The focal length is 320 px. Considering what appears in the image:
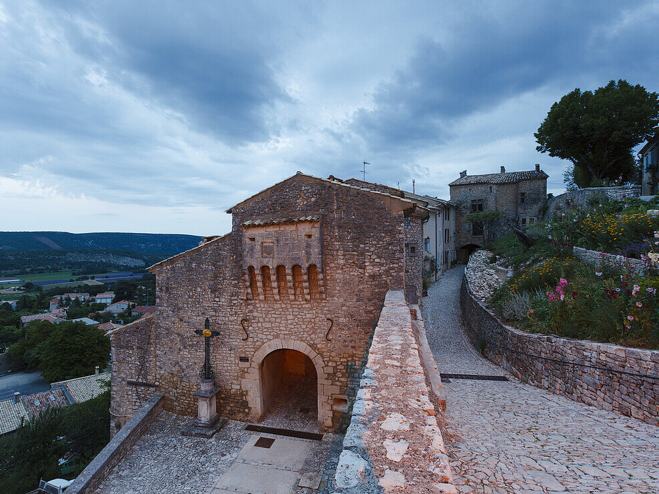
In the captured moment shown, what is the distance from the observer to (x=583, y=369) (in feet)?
21.8

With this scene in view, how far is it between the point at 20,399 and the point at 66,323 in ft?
53.0

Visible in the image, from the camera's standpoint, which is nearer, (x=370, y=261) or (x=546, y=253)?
(x=370, y=261)

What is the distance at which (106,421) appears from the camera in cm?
1853

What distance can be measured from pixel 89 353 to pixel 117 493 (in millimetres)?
41615

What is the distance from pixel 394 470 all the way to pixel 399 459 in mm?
105

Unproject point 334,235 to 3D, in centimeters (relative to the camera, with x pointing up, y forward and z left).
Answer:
(32, 901, -13)

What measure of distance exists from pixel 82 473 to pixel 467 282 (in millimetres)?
16450

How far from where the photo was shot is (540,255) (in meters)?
14.3

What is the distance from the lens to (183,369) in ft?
33.7

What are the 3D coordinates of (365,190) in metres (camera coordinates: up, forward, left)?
(1.56, 8.86, -0.98)

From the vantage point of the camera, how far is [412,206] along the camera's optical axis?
8630 mm

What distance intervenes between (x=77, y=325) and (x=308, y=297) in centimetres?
4567

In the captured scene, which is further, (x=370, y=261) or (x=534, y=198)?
(x=534, y=198)

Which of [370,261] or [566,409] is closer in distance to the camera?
[566,409]

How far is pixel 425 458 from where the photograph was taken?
2.04 m

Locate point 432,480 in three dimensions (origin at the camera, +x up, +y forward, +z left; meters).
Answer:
(-1.34, 1.84, -0.59)

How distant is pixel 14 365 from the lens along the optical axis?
4495 centimetres

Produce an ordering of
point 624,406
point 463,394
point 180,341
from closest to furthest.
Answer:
point 624,406
point 463,394
point 180,341

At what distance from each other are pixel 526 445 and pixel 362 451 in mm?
3707

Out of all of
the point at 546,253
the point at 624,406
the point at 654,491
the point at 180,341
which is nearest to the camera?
the point at 654,491

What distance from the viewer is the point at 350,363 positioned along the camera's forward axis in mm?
9046

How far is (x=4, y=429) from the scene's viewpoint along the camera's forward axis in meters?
22.9
